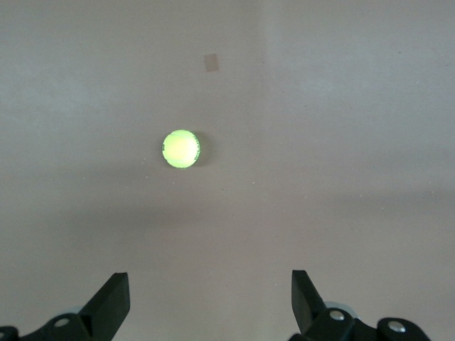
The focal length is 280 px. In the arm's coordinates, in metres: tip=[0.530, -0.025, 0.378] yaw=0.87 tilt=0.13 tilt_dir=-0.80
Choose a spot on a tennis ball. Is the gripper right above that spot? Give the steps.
Tennis ball: pixel (180, 145)
Where the gripper would land: (226, 163)
Offset right in the image ≈ -0.079 m
Offset up in the image ≈ 0.043 m
Image right, in the arm's axes = (cos(yaw), sin(yaw)) = (cos(0.87), sin(0.87)) = (0.645, 0.764)
Image up, in the arm's axes = (-sin(yaw), cos(yaw)) = (-0.764, 0.645)
Move = offset right * image right + offset up * image up = -0.079 * (0.645, 0.764) + 0.043 * (-0.764, 0.645) = (-0.084, -0.033) m
New position = tip + move = (0.530, -0.025) + (-0.084, -0.033) = (0.446, -0.058) m
Length of the move = sqrt((-0.084)^2 + (-0.033)^2) = 0.090 m
Lined up (within 0.02 m)? 0.090 >= 0.02, so no
